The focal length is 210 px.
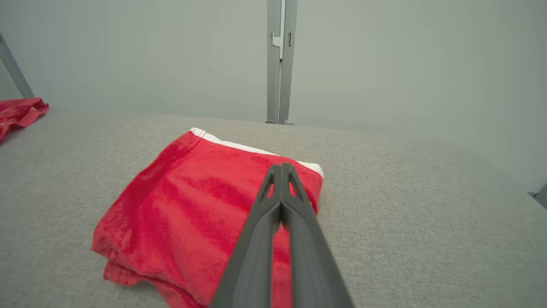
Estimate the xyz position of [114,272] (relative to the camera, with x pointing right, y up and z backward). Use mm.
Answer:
(-112, -85, -144)

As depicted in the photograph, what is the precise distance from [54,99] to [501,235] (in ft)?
4.31

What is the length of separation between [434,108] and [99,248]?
2.674ft

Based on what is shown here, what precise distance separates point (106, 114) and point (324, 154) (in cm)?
44.2

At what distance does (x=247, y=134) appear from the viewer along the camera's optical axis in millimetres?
367

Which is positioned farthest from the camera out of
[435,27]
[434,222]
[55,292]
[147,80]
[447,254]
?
[147,80]

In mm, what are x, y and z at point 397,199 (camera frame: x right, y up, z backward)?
(150, -57, -250)

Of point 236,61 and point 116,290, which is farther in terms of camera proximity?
point 236,61

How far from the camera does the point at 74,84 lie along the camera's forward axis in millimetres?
755

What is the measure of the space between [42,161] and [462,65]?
929mm

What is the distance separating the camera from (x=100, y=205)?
0.719 feet

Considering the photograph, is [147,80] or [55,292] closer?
[55,292]

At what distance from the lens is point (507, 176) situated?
31.7 cm

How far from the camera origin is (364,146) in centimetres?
35.7

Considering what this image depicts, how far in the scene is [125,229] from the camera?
0.466ft

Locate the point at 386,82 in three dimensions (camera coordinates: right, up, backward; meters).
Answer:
(0.338, 0.207, -0.613)

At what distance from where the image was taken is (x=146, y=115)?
1.403 feet

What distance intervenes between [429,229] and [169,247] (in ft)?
0.82

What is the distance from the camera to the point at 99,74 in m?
0.72

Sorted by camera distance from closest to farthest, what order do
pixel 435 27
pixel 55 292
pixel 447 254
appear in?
pixel 55 292 < pixel 447 254 < pixel 435 27

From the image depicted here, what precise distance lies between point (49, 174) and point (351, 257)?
1.215 feet

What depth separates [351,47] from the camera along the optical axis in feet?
1.90

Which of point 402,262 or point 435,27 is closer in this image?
point 402,262
